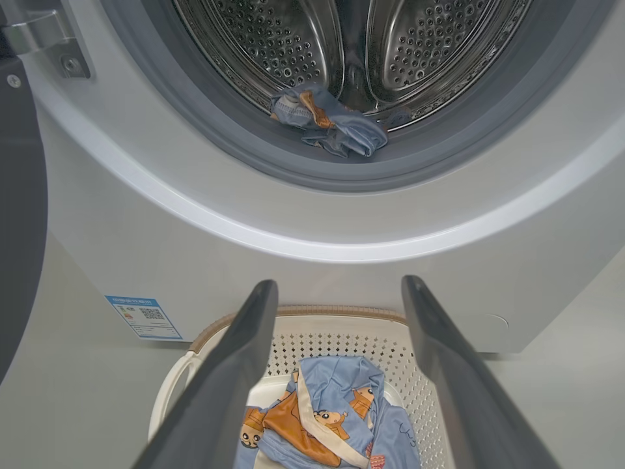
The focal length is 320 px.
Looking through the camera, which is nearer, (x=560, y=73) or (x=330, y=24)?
(x=560, y=73)

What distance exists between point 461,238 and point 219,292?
27.1 centimetres

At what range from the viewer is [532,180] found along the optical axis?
10.36 inches

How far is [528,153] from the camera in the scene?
251 mm

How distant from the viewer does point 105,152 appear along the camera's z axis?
0.276 meters

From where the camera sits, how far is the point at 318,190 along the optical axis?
0.293m

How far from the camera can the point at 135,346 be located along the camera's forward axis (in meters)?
0.499

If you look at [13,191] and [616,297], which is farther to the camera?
[616,297]

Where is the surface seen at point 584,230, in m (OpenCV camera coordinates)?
(0.251, -0.004, 0.275)

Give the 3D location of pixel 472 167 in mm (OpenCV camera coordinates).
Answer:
(135, -56, 265)

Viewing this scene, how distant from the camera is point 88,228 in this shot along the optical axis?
32.5 cm

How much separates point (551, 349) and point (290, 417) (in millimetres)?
423

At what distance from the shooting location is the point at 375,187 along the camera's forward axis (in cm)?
28.4

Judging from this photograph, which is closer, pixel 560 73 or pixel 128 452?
pixel 560 73

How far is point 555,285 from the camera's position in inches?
13.01

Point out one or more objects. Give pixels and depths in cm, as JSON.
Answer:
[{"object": "metal hinge", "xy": [40, 36], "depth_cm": 20.7}, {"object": "perforated steel drum", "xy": [424, 39], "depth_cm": 47.8}, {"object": "blue sticker", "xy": [143, 318], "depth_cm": 43.1}, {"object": "grey rubber seal", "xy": [210, 129], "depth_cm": 26.4}]

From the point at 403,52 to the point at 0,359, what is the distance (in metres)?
0.574

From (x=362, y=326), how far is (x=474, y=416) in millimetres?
332
